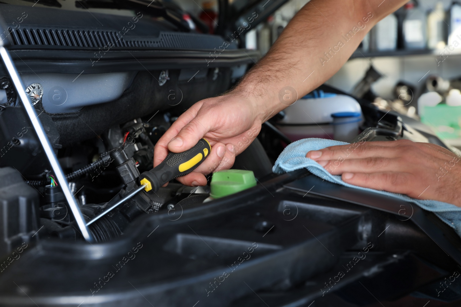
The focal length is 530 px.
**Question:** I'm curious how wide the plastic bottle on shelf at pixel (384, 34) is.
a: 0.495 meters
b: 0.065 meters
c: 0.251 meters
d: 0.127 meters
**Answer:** d

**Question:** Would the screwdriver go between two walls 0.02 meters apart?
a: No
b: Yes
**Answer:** a

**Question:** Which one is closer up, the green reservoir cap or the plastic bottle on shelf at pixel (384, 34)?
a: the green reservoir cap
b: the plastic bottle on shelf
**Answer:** a

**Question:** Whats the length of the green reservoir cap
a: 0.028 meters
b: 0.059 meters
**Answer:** b

